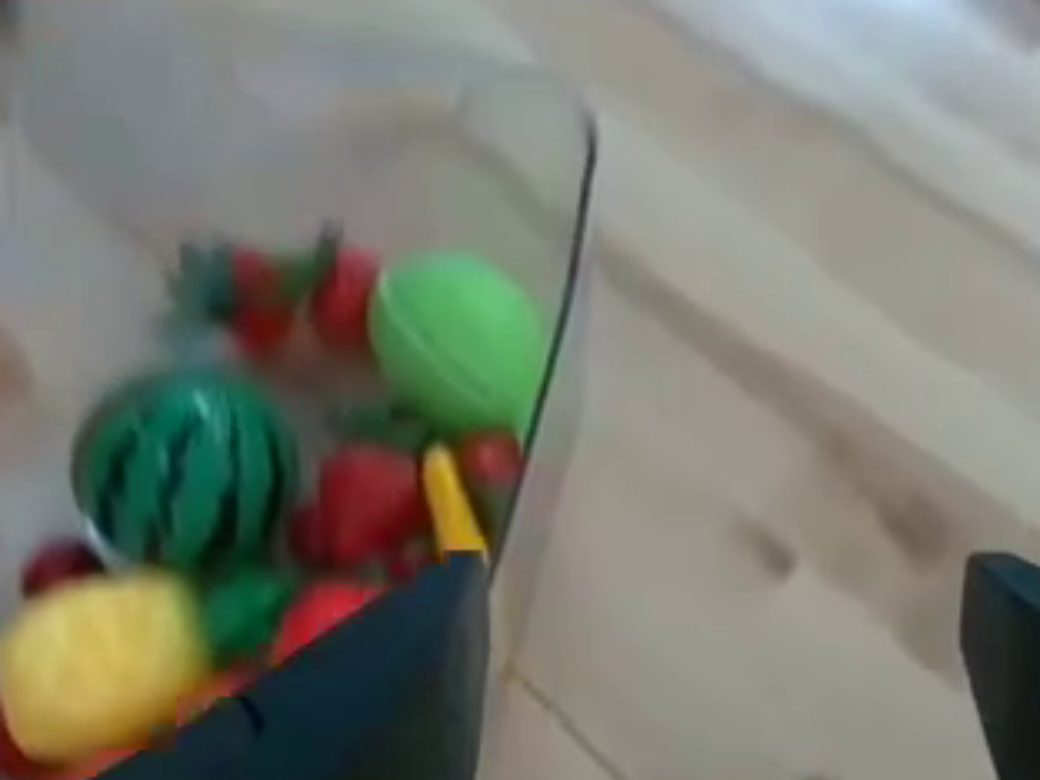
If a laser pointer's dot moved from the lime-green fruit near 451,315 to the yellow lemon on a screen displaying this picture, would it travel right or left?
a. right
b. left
b.
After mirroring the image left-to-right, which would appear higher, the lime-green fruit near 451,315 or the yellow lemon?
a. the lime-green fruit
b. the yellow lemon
a.
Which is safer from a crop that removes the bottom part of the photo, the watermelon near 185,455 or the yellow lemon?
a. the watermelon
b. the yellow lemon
a.
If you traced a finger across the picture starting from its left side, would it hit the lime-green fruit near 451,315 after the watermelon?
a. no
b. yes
b.
